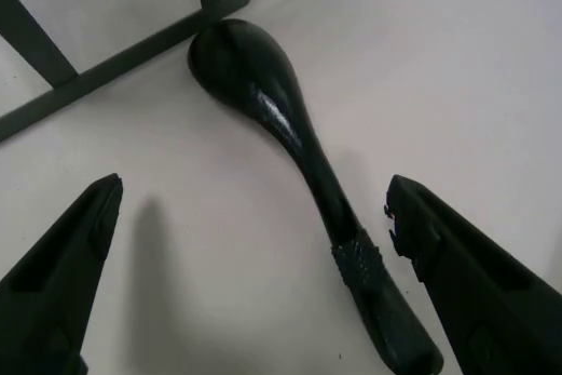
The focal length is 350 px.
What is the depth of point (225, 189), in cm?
15.2
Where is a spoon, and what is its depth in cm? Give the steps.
Location: (257, 80)
Edges: (213, 26), (441, 368)
Size in pixels = √((441 − 213)² + (368 − 26)²) = 411 px
Actual size ≈ 16.0 cm
Distance from the camera = focal length × actual size ÷ size in pixels = 350 × 16.0 ÷ 411 = 13.6 cm
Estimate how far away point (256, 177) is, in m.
0.154
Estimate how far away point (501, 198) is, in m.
0.153
